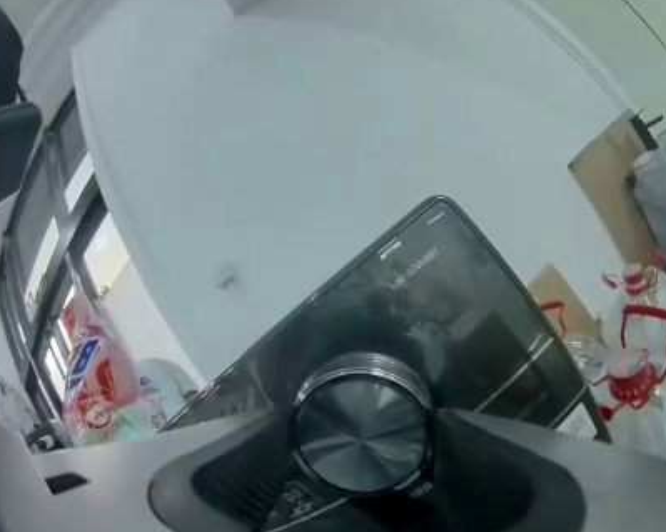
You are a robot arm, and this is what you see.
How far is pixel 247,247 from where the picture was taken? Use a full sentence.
Pixel 247,247 is at a depth of 107.2 cm.
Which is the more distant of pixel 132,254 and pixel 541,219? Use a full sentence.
Between pixel 541,219 and pixel 132,254, the one that lies farther from the camera is pixel 132,254.
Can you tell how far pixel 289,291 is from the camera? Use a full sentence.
From the look of it, pixel 289,291 is 103.1 cm from the camera.
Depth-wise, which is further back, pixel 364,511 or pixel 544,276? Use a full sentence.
Measured from the camera, the farther of pixel 364,511 and pixel 544,276 is pixel 544,276.
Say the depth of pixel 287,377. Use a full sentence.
Pixel 287,377 has a depth from the camera of 11.0 cm.
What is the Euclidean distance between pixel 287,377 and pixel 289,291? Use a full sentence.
distance from pixel 287,377 to pixel 289,291 is roughly 93.6 cm
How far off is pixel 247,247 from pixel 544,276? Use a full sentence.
The distance separating pixel 544,276 and pixel 247,247 is roughly 126.3 cm.
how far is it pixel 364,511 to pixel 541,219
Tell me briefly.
Straight-line distance, pixel 364,511 to pixel 541,219: 117.9 cm.
